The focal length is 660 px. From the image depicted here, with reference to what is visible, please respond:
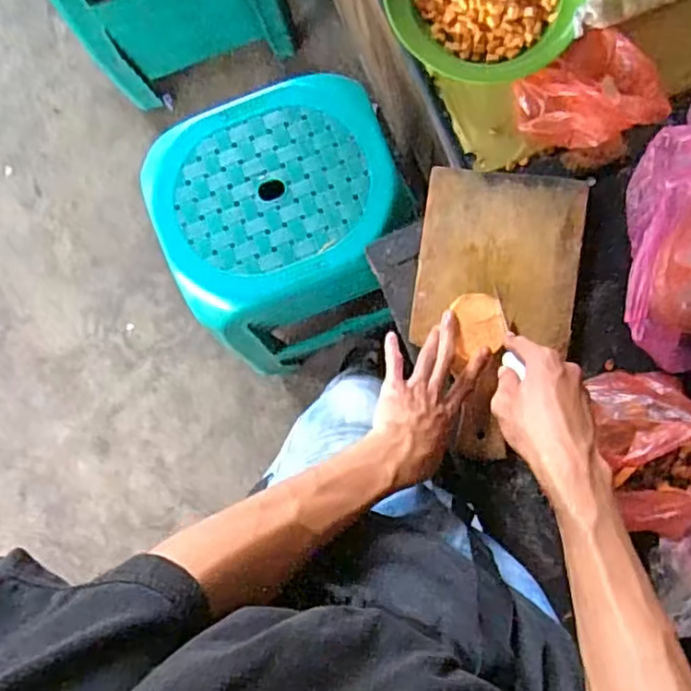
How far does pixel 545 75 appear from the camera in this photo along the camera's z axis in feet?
2.282

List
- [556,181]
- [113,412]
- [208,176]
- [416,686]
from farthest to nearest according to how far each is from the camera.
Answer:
[113,412] → [208,176] → [556,181] → [416,686]

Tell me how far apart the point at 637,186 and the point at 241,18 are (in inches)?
38.90

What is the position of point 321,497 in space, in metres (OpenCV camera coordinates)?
(-0.015, 0.102, 0.443)

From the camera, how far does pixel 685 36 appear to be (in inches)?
27.30

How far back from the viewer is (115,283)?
1.559 metres

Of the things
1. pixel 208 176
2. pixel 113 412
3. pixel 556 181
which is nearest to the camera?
pixel 556 181

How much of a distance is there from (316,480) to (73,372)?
4.201ft

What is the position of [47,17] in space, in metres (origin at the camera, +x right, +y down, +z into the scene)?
(-0.672, -0.743, 1.570)

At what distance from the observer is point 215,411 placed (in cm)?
151.4

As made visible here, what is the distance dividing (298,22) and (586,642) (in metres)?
1.482

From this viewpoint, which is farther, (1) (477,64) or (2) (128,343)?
(2) (128,343)

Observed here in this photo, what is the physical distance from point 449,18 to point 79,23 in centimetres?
79.2

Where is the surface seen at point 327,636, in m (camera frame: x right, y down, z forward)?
(-0.009, 0.145, 0.326)

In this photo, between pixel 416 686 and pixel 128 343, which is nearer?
pixel 416 686

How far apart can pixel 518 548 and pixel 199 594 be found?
41.6 cm

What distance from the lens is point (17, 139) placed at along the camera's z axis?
1588 mm

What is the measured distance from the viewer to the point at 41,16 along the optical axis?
1571mm

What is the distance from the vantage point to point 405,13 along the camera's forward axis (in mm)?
723

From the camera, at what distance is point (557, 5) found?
70.3 cm

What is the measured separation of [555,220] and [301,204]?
31.8 centimetres

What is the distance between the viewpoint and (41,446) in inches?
62.46
